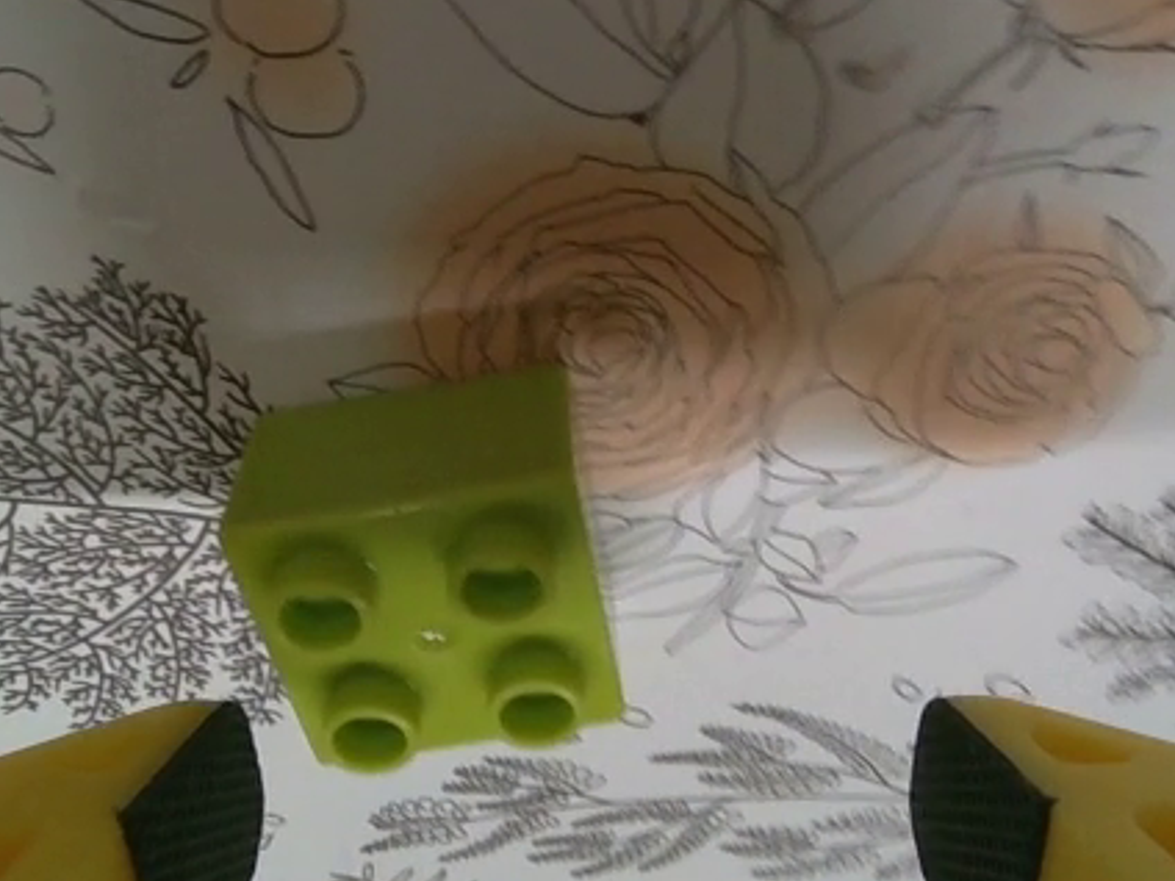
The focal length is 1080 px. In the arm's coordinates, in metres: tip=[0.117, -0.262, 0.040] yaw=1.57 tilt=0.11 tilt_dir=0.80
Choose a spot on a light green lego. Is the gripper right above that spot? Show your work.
Light green lego: pixel (430, 561)
Where the gripper would land: (576, 680)
Error right in the image ≈ -0.013 m
Error up in the image ≈ 0.013 m
Image right, in the arm's axes = (cos(yaw), sin(yaw)) = (cos(1.57), sin(1.57)) = (0.001, 1.000)
Image up, in the arm's axes = (-sin(yaw), cos(yaw)) = (-1.000, 0.001)
Move = error right * image right + error up * image up = -0.013 * (0.001, 1.000) + 0.013 * (-1.000, 0.001) = (-0.013, -0.013) m
New position = tip + move = (0.117, -0.262) + (-0.013, -0.013) = (0.104, -0.275) m
Distance to move = sqrt((-0.013)^2 + (-0.013)^2) = 0.018 m
Lined up (within 0.02 m)? 0.018 < 0.02, so yes
